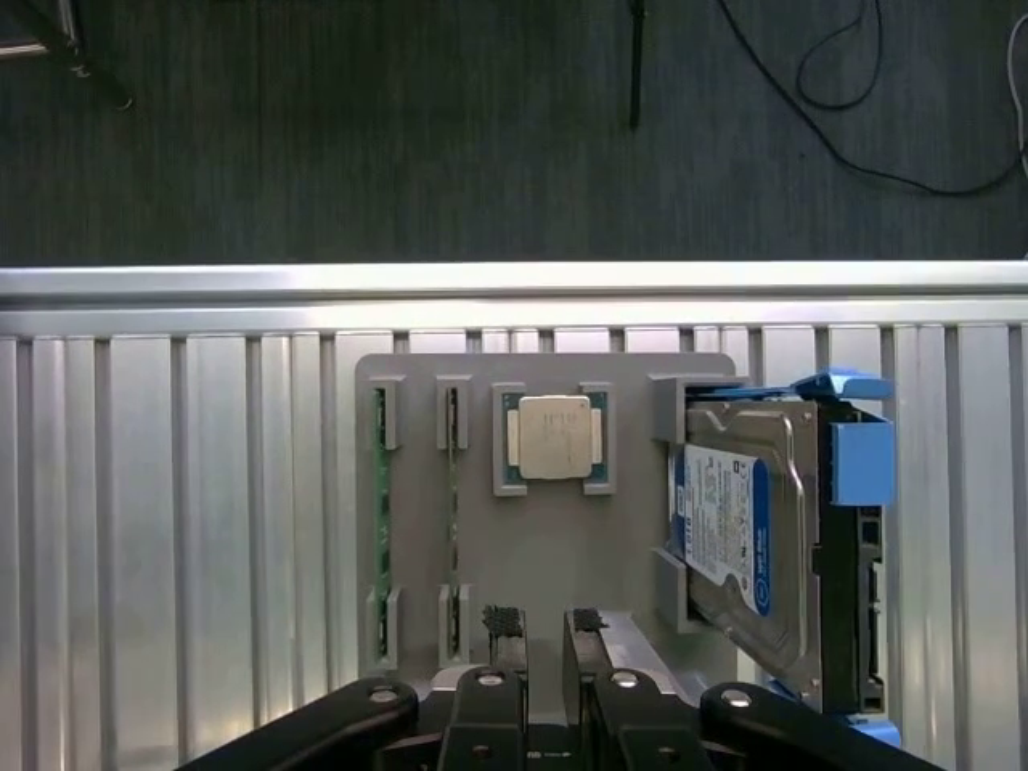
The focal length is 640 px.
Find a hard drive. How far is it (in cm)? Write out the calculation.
Position in the image: (783, 553)
Opposite edges: (776, 679), (785, 402)
Size in the image = √((785 − 776)² + (679 − 402)²) = 277 px
Physical size ≈ 10.0 cm
Depth = focal length × physical size ÷ size in the image = 640 × 10.0 ÷ 277 = 23.1 cm
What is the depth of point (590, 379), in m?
0.345
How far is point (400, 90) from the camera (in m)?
1.183
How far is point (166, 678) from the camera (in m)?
0.335
